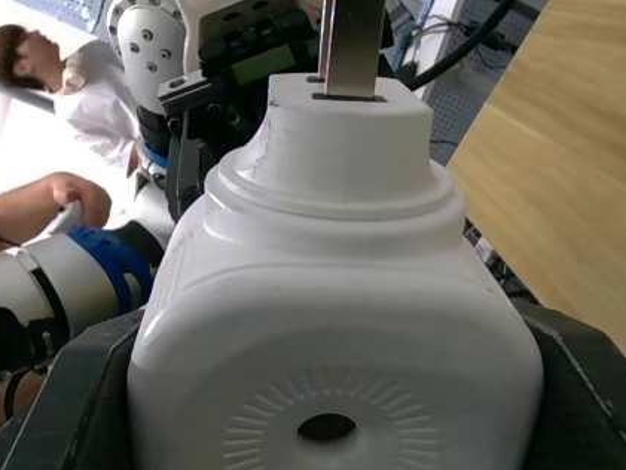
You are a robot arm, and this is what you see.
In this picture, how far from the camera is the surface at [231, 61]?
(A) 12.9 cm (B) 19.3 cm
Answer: B
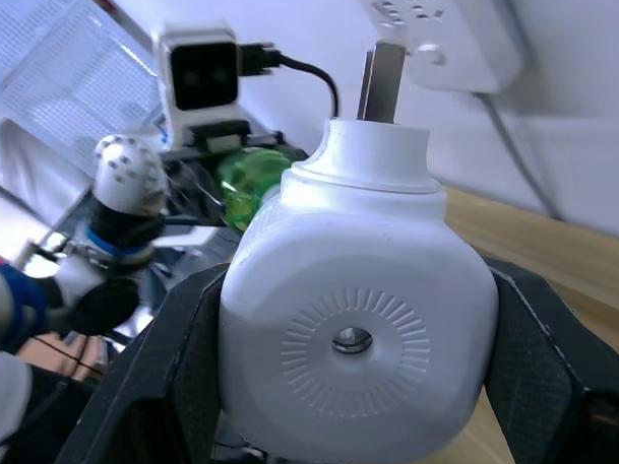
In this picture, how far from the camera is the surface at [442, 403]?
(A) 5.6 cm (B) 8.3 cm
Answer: B
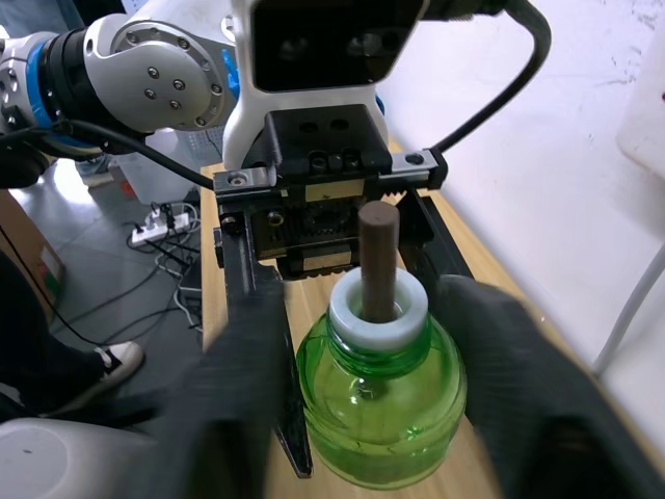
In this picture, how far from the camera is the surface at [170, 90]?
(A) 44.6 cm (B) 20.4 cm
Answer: B
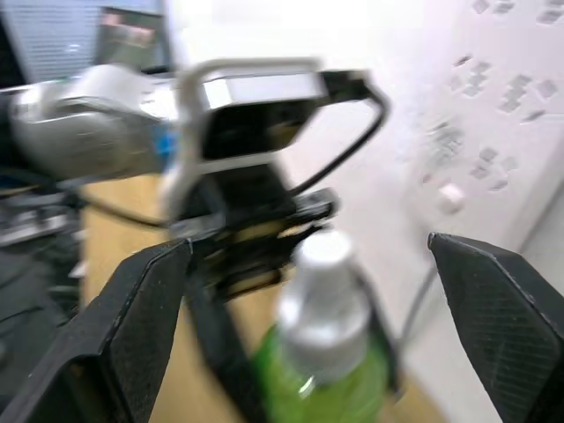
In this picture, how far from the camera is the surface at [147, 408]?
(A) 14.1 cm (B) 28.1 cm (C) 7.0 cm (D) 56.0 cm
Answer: C
